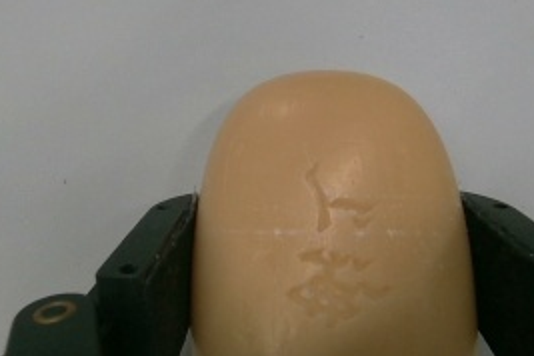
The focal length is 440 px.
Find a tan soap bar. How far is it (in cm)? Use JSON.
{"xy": [333, 321], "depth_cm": 6.7}
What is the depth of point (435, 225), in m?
0.075
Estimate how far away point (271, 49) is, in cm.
12.8
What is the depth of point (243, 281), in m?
0.071
